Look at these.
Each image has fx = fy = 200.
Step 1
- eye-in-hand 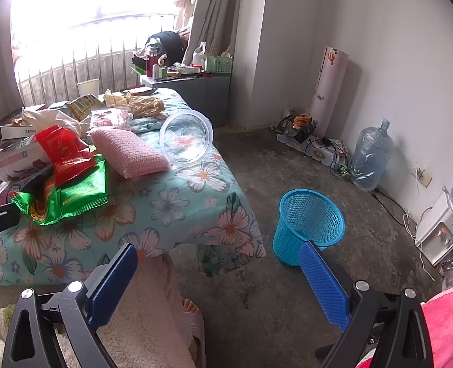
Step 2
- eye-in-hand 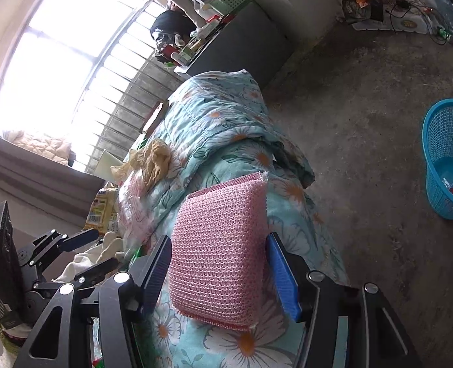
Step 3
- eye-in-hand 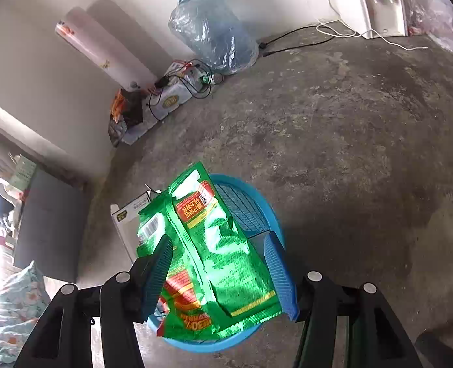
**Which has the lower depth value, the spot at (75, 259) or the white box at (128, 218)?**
The white box at (128, 218) sits closer.

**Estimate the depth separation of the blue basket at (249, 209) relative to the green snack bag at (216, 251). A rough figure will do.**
Roughly 4 cm farther from the camera.

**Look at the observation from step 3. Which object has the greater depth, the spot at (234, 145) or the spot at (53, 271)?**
The spot at (53, 271) is farther.

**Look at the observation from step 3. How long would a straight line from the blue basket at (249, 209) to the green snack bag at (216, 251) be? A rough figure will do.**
About 7 cm apart.

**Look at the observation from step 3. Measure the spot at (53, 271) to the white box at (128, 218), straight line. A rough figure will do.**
Roughly 97 cm.

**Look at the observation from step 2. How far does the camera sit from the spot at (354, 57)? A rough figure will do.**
The camera is 65 cm from the spot at (354, 57).

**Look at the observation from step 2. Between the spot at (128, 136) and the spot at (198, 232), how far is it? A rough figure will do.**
Roughly 247 cm.

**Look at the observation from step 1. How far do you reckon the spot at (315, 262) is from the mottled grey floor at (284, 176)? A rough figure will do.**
My estimate is 109 cm.

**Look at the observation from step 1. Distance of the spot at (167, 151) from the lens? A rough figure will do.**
Approximately 33 cm.

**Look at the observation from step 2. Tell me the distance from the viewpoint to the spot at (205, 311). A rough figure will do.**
It's 11 cm away.

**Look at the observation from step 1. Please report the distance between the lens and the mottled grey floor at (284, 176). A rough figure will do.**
Around 114 cm.

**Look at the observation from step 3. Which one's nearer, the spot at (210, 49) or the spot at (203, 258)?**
Closer: the spot at (203, 258)

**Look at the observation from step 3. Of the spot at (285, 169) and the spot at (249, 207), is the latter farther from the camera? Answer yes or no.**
No.

